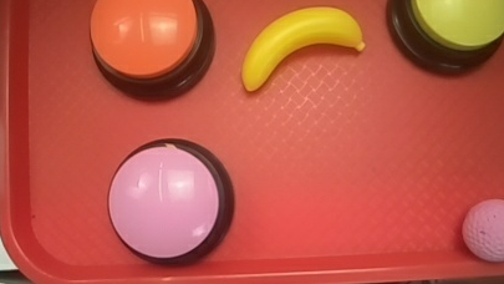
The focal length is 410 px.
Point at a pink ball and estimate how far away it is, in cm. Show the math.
Location: (495, 229)
Endpoints: (495, 199), (495, 262)
Size in pixels = 262 - 199 = 63 px
Real size ~ 4.1 cm
Depth = focal length * real size / size in pixels = 410 * 4.1 / 63 = 26.7 cm
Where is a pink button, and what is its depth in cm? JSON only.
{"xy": [168, 201], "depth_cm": 25.3}
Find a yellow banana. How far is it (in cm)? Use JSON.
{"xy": [299, 42], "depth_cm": 28.0}
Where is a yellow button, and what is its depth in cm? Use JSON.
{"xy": [458, 1], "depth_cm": 25.6}
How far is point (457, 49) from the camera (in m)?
0.268
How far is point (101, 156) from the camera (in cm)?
28.9
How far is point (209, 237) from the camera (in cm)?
26.4
